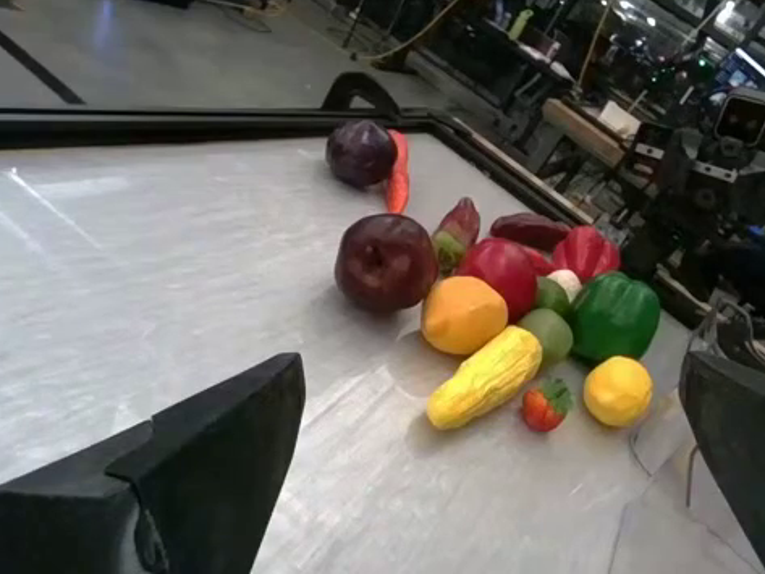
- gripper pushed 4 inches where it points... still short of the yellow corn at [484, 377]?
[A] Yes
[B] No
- [A]
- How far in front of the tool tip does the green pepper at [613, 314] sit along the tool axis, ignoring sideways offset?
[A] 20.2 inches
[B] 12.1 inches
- [B]
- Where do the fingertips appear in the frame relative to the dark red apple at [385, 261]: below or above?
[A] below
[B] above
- [A]
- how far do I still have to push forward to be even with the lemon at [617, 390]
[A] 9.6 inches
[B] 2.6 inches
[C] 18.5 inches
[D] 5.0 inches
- [A]
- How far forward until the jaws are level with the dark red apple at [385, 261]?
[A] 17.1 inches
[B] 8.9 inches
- [B]
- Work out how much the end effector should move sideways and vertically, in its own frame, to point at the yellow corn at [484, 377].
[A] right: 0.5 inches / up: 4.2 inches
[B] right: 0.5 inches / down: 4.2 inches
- [B]
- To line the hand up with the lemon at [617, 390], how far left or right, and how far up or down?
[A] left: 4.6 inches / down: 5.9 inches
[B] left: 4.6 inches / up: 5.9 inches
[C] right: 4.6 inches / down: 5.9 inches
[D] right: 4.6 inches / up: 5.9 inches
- [C]
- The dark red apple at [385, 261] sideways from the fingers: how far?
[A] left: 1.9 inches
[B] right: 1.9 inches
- [A]
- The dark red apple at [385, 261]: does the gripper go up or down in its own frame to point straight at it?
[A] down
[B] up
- [A]
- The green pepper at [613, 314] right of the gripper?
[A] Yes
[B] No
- [A]
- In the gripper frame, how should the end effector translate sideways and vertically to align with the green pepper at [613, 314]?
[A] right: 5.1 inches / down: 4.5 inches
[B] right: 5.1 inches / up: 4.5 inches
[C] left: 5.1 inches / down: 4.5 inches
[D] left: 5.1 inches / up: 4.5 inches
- [A]
